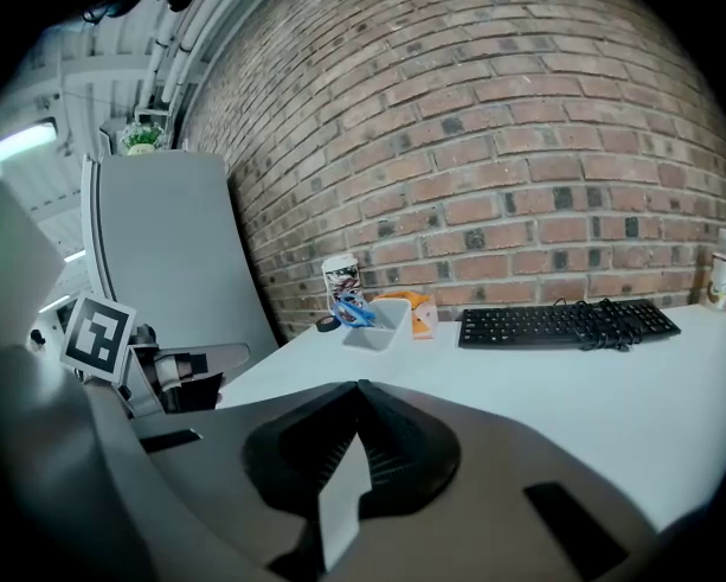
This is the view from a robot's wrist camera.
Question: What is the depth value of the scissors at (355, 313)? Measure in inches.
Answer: About 12.5 inches.

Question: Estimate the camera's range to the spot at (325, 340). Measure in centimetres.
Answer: About 43.0 centimetres.

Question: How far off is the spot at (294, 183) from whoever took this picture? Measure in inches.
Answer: About 18.9 inches.

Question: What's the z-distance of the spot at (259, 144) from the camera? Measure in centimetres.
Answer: About 49.1 centimetres.

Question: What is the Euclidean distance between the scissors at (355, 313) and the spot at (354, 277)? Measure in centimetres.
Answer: About 12.9 centimetres.

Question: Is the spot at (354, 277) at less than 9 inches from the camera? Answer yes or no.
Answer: No.

